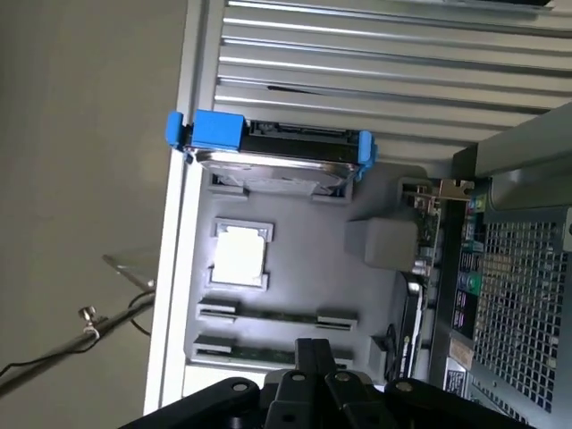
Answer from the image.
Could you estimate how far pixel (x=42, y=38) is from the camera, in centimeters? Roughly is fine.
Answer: 125 centimeters
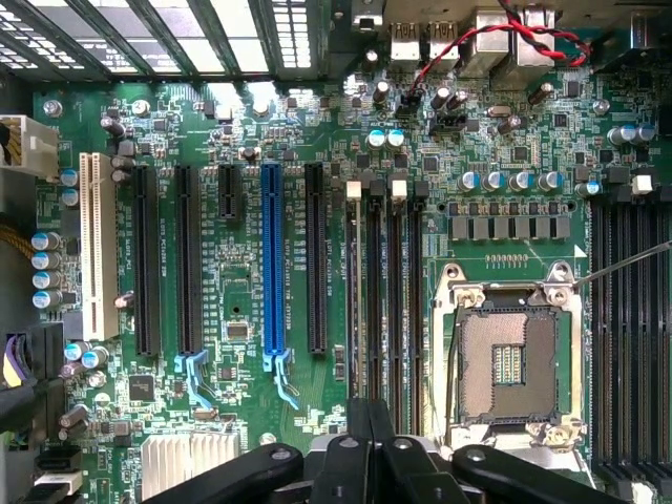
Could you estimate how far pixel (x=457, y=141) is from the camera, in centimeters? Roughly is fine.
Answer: 21 centimeters
